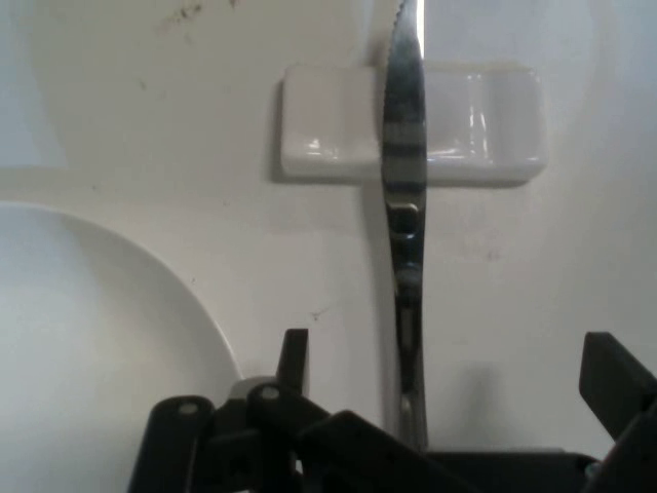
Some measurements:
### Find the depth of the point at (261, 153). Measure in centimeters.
It's roughly 25.4 cm from the lens.

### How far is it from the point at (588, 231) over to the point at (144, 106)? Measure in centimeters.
It comes to 18.9 cm.

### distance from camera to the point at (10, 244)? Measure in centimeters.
It's 22.8 cm away.

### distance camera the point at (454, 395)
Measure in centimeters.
About 24.4 cm.

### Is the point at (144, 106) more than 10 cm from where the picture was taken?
Yes.

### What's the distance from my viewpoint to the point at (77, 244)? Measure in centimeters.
I'd estimate 22.7 cm.

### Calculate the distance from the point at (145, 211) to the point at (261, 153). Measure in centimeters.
Close to 5.2 cm.

